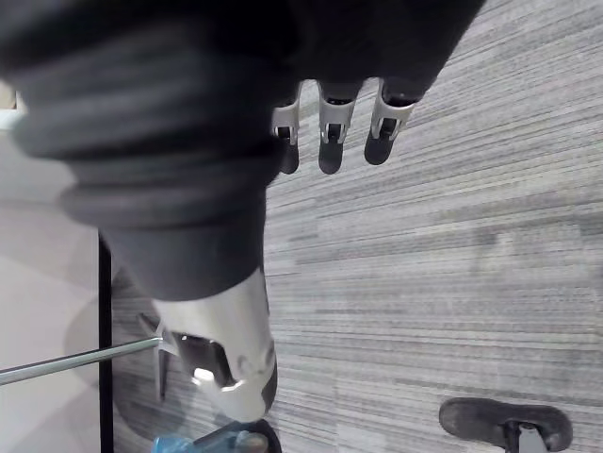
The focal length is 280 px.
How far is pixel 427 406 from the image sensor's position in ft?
1.692

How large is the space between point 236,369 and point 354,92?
0.111m

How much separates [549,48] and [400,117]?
0.566 m

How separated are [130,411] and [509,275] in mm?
1307

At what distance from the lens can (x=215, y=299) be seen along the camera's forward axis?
63mm

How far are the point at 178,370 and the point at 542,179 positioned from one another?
3.474 feet

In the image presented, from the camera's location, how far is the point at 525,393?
0.438 m

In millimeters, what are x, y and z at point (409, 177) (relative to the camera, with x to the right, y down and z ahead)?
(232, -117, 573)

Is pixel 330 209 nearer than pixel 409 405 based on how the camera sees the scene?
No

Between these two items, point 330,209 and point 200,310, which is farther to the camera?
point 330,209

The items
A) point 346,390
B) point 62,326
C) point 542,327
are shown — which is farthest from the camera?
point 62,326

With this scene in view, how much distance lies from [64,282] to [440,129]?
1478 millimetres

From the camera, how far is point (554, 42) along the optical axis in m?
0.460

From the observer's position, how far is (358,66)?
0.059m

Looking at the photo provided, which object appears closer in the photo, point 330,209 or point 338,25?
point 338,25

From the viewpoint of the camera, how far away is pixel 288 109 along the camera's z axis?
0.111m

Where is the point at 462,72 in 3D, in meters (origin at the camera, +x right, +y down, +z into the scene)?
(0.318, -0.309, 0.536)

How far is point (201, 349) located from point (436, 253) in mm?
547

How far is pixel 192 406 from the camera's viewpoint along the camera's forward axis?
879 mm

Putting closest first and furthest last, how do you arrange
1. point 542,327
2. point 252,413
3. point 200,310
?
point 200,310, point 252,413, point 542,327

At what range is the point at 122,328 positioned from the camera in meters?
1.172

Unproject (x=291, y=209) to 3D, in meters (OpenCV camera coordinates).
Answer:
(-0.006, -0.068, 0.742)

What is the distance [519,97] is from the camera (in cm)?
48.2
